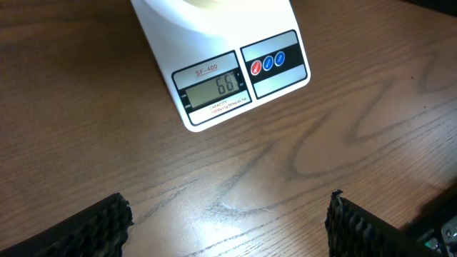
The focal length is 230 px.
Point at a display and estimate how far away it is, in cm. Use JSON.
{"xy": [219, 86], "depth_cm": 23.0}
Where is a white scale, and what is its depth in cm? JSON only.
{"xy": [229, 49], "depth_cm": 22.8}
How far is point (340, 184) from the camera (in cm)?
29.4
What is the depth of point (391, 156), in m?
0.32
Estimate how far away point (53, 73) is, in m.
0.21
